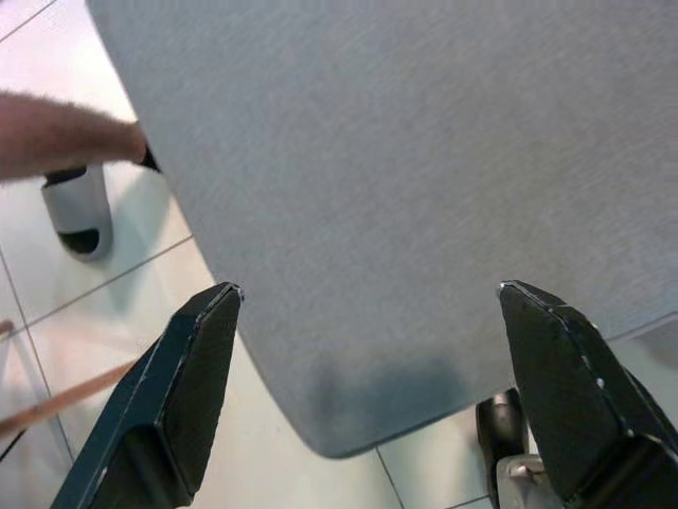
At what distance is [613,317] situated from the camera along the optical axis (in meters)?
0.275

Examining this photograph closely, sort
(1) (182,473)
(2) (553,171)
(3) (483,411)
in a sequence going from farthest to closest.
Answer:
(3) (483,411) > (2) (553,171) > (1) (182,473)

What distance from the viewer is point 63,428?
887 mm

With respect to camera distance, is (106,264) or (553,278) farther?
(106,264)

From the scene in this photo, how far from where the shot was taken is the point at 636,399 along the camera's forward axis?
0.068 meters

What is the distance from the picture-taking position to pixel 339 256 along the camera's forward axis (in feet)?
1.069

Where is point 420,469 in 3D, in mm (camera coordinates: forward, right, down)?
(678, 123, 339)

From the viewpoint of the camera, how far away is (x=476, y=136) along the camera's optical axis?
28.8 cm

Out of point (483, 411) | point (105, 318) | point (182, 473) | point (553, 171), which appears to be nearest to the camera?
point (182, 473)

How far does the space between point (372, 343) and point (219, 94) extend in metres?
0.241

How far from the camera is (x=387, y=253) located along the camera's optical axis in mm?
314

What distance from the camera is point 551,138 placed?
27.4 cm

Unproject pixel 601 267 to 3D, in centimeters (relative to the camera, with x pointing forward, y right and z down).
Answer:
(27.2, 16.4, 0.8)

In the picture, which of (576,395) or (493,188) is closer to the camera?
(576,395)

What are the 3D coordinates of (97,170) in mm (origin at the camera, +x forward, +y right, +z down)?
(848, -485, -168)

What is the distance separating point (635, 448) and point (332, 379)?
0.290 metres

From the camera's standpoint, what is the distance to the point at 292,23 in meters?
0.341

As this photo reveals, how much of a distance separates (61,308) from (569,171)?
971 millimetres

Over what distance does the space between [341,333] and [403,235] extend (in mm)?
89

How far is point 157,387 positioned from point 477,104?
0.910ft

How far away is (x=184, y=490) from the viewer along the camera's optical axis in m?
0.076

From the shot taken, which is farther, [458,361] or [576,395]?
[458,361]

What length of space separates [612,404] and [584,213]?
23.7 cm
